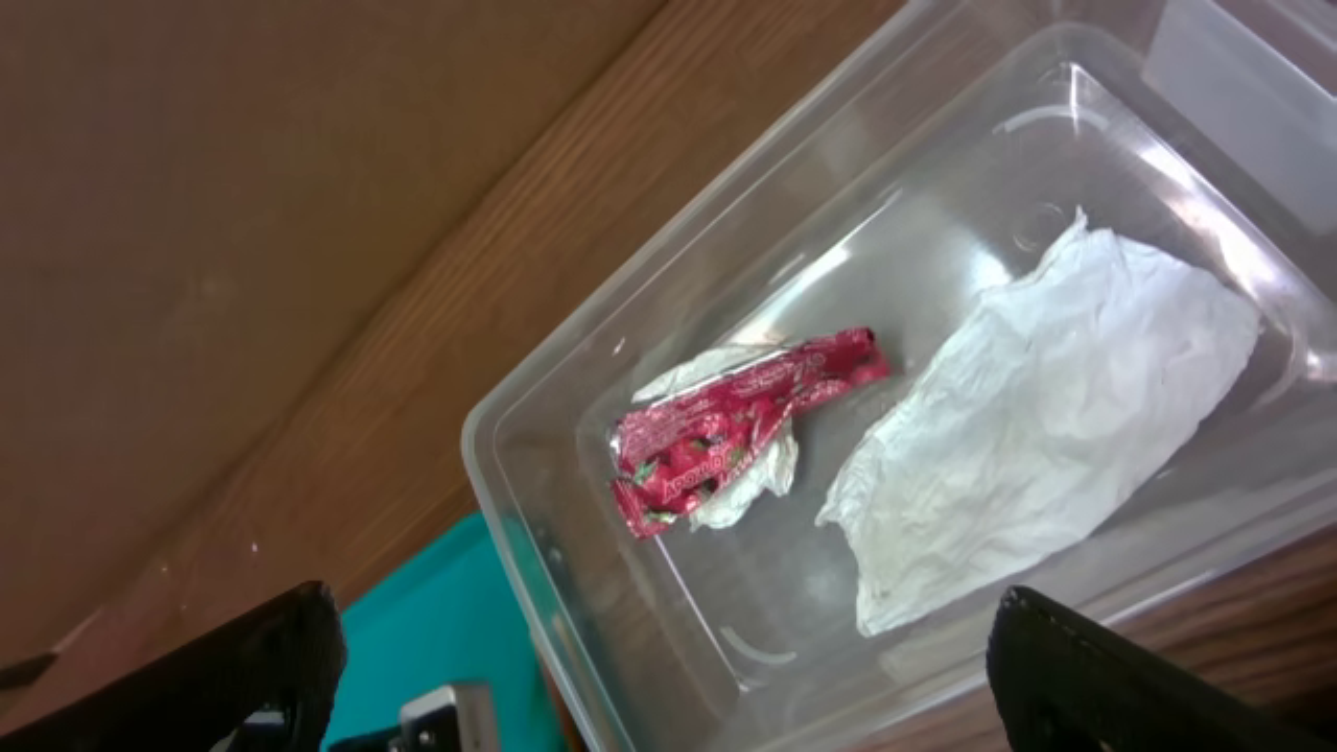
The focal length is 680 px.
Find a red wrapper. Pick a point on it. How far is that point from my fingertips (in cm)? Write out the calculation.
Where the fingertips would meet: pixel (660, 622), depth ≈ 9.5 cm
Red wrapper: pixel (690, 439), depth ≈ 31.7 cm
Forward = object depth − fingertip depth = 31.7 − 9.5 = 22.2 cm
Right of the fingertips ≈ 1.3 cm
Down from the fingertips ≈ -0.4 cm
Total distance = √(forward² + right² + down²) = √(22.2² + 1.3² + (-0.4)²) = 22.2 cm
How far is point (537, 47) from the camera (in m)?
0.388
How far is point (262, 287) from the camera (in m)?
0.446
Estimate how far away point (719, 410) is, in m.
0.312
